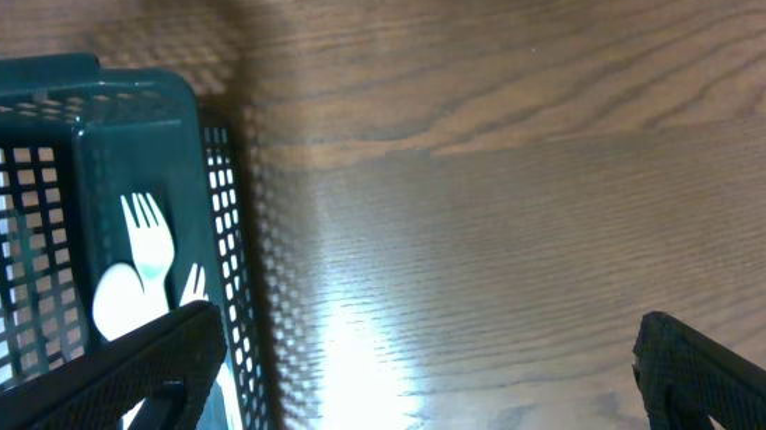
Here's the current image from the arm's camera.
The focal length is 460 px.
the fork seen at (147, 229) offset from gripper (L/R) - 17.6 centimeters to the left
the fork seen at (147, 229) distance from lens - 28.4 centimeters
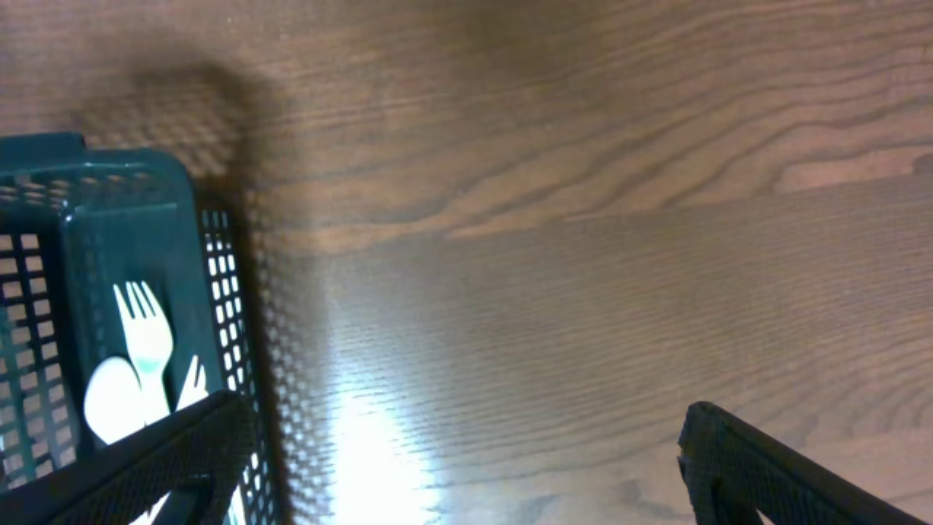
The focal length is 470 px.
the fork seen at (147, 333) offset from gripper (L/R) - 18.8 centimeters to the left
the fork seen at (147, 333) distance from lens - 27.8 centimeters
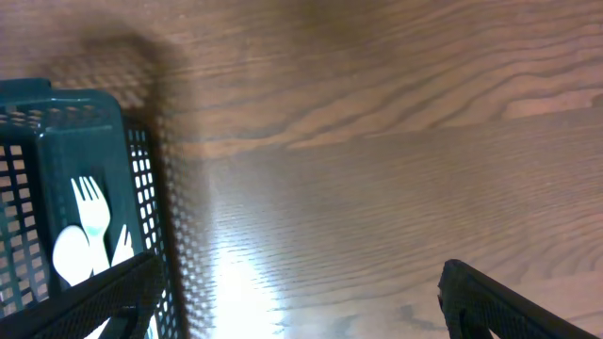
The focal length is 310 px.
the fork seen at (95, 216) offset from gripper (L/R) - 18.7 centimeters to the left
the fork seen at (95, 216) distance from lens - 27.7 centimeters
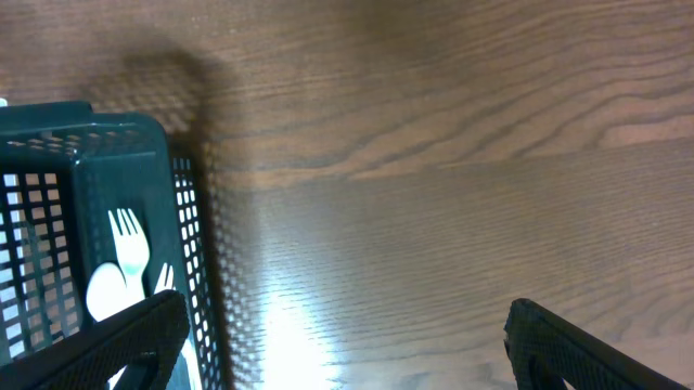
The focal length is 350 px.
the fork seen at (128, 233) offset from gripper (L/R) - 17.7 centimeters to the left
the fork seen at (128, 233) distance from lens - 28.5 centimeters
